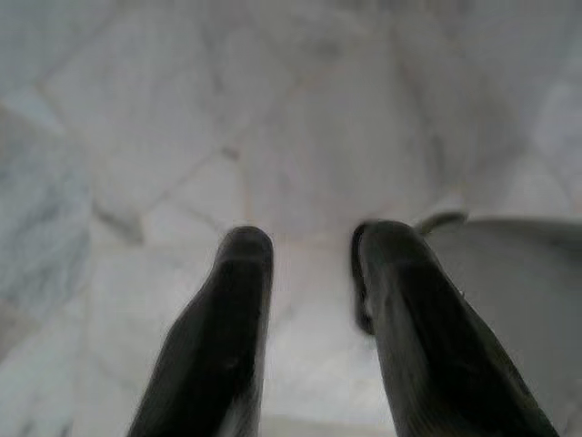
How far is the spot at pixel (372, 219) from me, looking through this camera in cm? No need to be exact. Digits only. 64
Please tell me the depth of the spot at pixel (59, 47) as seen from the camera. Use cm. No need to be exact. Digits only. 74
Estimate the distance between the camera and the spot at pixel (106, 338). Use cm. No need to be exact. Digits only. 69
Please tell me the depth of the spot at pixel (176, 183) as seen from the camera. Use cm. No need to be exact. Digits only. 67
